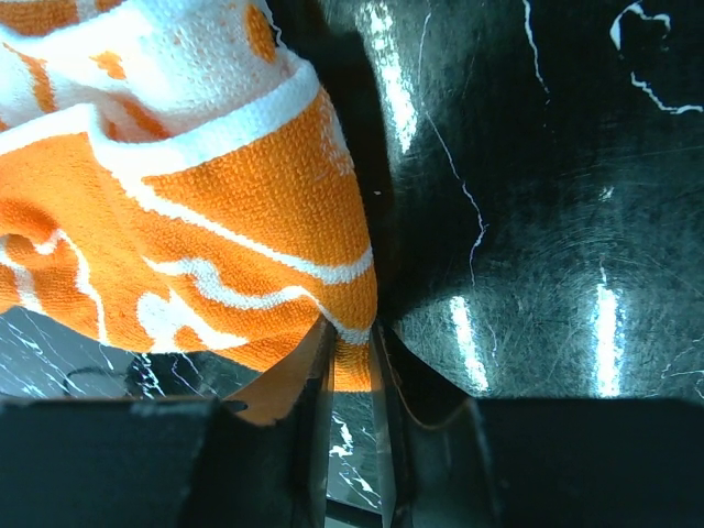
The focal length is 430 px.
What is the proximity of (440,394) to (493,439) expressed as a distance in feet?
0.17

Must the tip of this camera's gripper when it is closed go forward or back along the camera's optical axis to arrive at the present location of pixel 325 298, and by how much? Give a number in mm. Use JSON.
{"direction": "back", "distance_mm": 32}

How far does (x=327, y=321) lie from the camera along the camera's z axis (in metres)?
0.13

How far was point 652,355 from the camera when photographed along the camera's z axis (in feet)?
0.38

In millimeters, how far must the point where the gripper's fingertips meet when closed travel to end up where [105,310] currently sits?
105

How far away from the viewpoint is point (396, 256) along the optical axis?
127mm

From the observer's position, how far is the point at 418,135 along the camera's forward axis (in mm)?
100

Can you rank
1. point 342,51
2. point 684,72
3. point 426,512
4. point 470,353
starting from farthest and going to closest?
point 470,353
point 342,51
point 684,72
point 426,512

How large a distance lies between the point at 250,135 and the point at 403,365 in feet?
0.19

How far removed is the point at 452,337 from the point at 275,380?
71 millimetres

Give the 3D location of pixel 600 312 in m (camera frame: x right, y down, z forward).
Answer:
(0.064, 0.012, 0.112)

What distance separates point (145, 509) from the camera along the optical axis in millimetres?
29

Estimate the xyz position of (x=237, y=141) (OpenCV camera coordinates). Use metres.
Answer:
(-0.024, -0.026, 0.087)

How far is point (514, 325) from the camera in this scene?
12.7 centimetres

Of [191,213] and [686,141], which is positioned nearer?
[686,141]

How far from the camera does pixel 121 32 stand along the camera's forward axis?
3.33 inches

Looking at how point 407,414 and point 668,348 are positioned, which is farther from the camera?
point 668,348

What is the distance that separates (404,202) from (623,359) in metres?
0.07

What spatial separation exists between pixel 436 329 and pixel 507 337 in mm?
23

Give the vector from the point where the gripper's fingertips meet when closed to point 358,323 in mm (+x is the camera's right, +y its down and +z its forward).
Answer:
(2, -3, -24)

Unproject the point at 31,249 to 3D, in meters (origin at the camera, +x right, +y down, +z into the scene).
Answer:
(-0.130, -0.008, 0.170)

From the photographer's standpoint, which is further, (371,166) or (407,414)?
(371,166)

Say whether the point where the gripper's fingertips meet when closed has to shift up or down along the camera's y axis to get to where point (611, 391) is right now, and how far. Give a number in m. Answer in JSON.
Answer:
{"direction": "down", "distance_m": 0.018}

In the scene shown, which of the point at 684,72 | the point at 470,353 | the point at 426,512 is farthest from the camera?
the point at 470,353

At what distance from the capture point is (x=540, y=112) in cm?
8.6

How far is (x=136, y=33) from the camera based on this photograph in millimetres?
84
